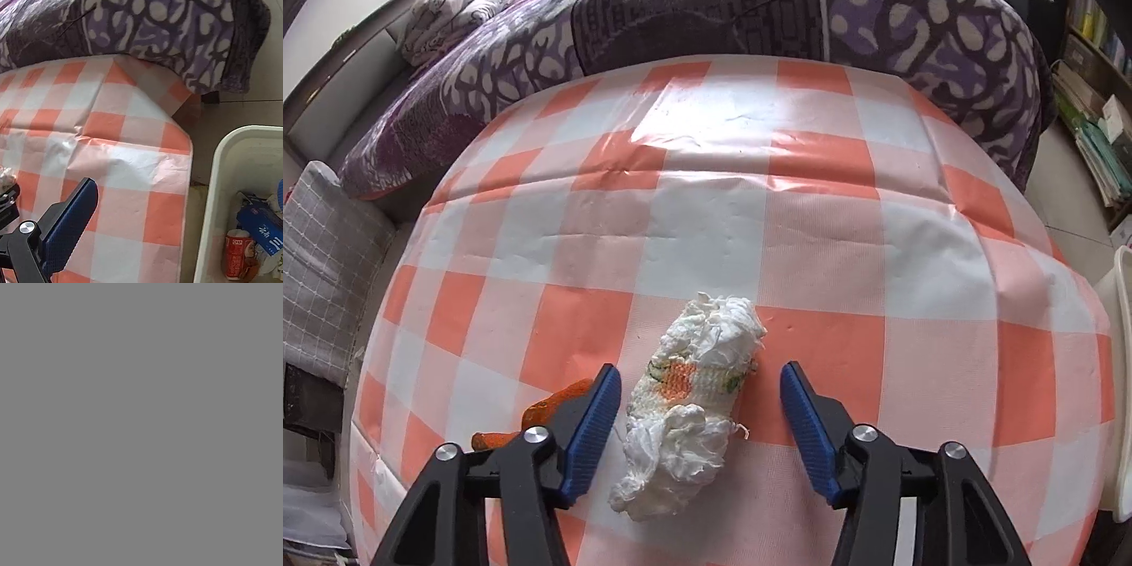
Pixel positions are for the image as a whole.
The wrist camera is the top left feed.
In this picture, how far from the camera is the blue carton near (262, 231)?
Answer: 12.5 inches
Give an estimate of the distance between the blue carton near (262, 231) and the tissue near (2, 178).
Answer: 16.5 inches
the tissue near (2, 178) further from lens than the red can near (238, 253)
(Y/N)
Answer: N
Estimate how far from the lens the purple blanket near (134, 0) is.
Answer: 13.3 inches
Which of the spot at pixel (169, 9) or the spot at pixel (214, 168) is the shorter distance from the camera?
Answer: the spot at pixel (214, 168)
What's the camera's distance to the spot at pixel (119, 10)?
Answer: 14.0 inches
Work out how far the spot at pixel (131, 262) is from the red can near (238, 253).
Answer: 9.5 inches
